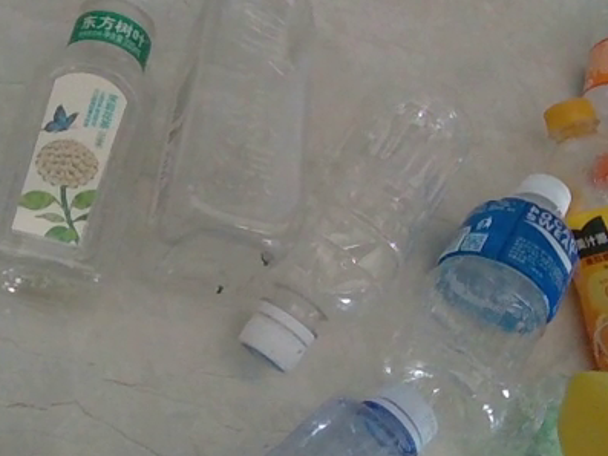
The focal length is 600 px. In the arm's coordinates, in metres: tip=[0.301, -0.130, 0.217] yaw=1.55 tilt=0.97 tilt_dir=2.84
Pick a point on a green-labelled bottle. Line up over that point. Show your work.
Green-labelled bottle: at (78, 138)
Spot straight below the gripper: (84, 453)
Offset right in the picture ~ -0.023 m
Offset up in the picture ~ 0.117 m
Picture right, in the arm's axes = (cos(yaw), sin(yaw)) = (cos(1.55), sin(1.55)) = (0.021, 1.000)
Picture up, in the arm's axes = (-sin(yaw), cos(yaw)) = (-1.000, 0.021)
Move = offset right * picture right + offset up * picture up = -0.023 * (0.021, 1.000) + 0.117 * (-1.000, 0.021) = (-0.117, -0.021) m
New position = tip + move = (0.301, -0.130) + (-0.117, -0.021) = (0.184, -0.151) m
Distance to move = sqrt((-0.117)**2 + (-0.021)**2) = 0.119 m
Already lined up (within 0.02 m)? 0.119 >= 0.02, so no
